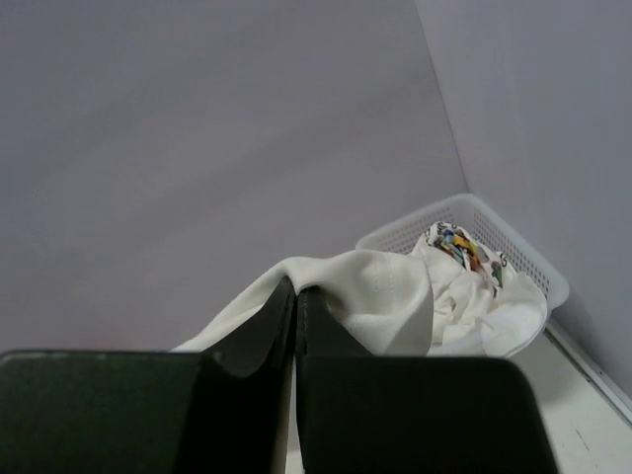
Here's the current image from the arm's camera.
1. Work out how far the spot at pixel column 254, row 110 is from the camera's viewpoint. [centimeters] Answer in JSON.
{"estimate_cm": 66.5}
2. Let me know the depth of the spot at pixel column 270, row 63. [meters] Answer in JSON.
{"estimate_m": 0.631}
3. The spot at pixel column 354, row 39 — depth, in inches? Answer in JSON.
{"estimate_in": 24.7}
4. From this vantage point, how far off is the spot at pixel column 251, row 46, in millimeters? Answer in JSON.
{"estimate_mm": 614}
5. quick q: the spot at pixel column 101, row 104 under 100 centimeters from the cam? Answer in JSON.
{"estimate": true}
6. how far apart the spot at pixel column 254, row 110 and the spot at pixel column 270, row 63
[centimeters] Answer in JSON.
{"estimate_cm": 8.0}
